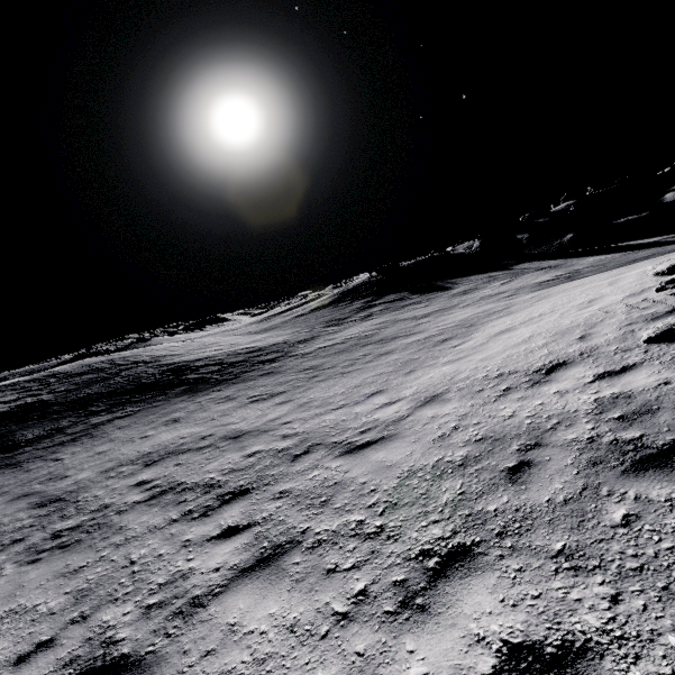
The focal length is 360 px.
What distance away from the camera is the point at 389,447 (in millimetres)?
5735

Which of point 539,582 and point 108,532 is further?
point 108,532

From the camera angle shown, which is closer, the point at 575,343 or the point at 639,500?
the point at 639,500

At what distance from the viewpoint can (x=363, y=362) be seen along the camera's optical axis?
41.8 feet

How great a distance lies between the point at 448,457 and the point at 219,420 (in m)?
8.05

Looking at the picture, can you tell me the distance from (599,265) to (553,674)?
19.0 meters

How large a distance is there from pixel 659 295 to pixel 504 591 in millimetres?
7225

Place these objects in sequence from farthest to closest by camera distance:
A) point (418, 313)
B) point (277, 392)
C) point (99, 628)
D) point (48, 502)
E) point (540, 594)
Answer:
point (418, 313) > point (277, 392) > point (48, 502) > point (99, 628) > point (540, 594)

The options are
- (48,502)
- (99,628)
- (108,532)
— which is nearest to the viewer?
(99,628)

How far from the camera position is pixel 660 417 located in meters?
3.76

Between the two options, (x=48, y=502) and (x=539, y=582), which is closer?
(x=539, y=582)

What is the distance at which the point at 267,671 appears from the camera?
2821 millimetres

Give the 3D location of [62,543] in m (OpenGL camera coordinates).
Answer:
(-4.96, -3.72, -6.47)

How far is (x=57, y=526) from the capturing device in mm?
7187

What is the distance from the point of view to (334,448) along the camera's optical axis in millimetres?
6727

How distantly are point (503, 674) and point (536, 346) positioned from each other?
6.34 metres

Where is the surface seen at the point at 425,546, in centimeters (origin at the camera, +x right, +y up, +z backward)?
(87, -208, -351)

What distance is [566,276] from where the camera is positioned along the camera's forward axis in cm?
1635

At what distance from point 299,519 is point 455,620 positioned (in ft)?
8.56

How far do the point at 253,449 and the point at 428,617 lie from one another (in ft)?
19.1

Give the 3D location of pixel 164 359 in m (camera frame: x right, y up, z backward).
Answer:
(-11.53, -1.55, -24.07)

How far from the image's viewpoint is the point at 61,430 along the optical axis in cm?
1478

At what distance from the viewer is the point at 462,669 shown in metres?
2.32
